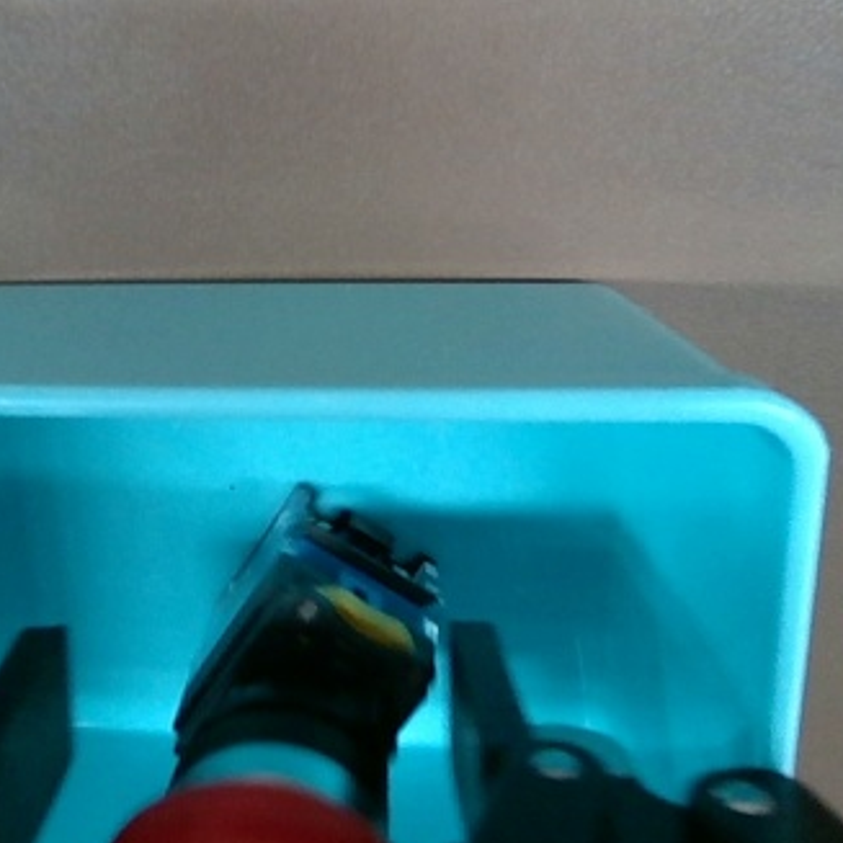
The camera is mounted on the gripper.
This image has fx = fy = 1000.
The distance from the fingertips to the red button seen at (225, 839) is 2.3 in.
